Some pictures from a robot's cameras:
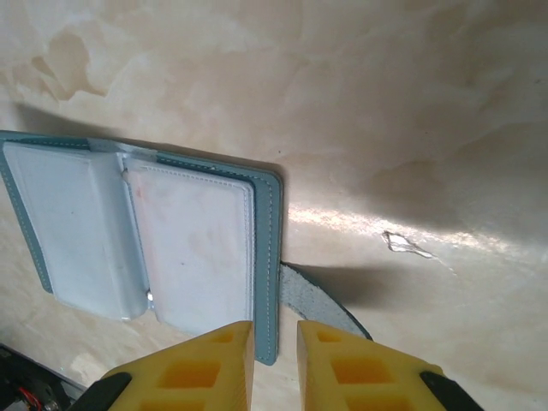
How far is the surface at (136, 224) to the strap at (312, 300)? 0.091 m.
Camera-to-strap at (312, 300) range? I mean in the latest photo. 0.140 m.
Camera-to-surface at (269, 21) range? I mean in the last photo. 0.103 m.
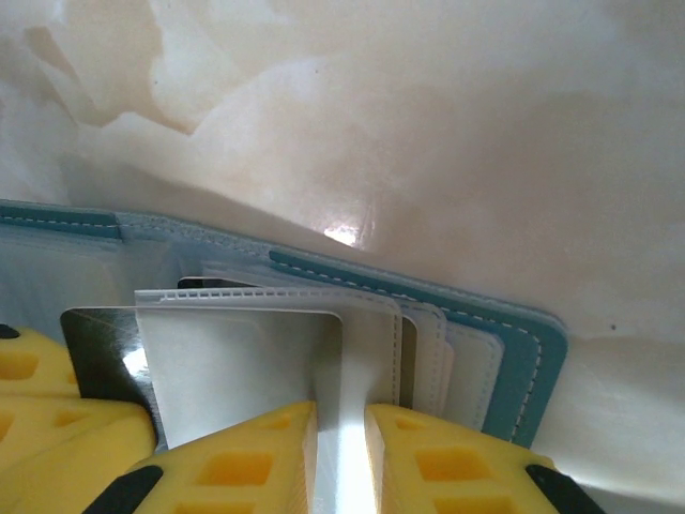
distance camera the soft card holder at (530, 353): 0.074 m.
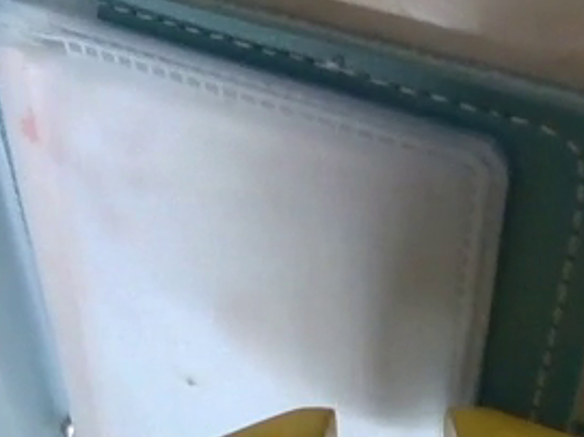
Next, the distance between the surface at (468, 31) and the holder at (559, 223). 0.020 m.
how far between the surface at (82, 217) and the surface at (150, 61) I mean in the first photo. 0.084 m.
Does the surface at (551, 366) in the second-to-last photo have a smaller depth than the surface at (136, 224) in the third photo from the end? Yes.
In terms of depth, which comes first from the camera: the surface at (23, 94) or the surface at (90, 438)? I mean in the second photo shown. The surface at (90, 438).
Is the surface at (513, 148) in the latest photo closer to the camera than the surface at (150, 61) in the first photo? Yes.
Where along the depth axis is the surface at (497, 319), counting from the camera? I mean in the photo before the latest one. 0.074 m.
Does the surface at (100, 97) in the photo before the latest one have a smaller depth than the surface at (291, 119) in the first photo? Yes.
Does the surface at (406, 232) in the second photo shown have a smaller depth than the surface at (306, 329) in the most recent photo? Yes.
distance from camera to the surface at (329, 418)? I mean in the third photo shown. 0.088 m.
